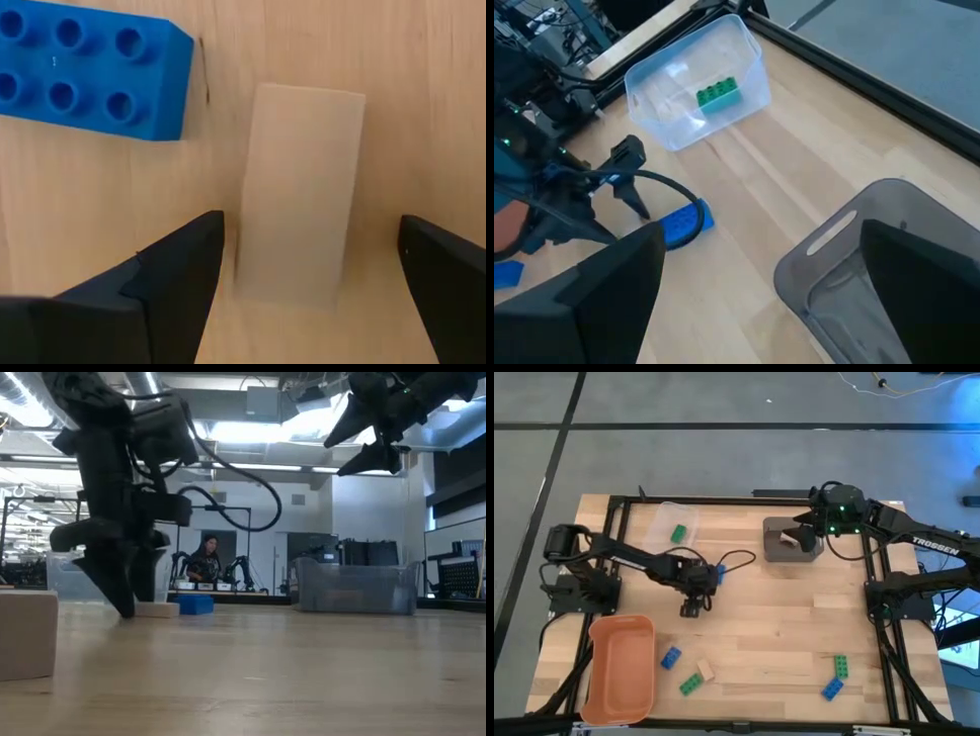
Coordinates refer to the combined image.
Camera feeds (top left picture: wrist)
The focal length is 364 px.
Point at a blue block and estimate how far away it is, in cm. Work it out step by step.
Location: (59, 61)
Opposite edges: (52, 122), (70, 6)
Size in the image = √((70 - 52)² + (122 - 6)²) = 117 px
Physical size ≈ 3.0 cm
Depth = focal length · physical size / size in the image = 364 · 3.0 / 117 = 9.3 cm
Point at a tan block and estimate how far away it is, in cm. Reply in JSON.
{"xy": [299, 189], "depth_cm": 9.7}
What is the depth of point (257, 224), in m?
0.098
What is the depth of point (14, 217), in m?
0.121
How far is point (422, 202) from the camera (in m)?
0.104
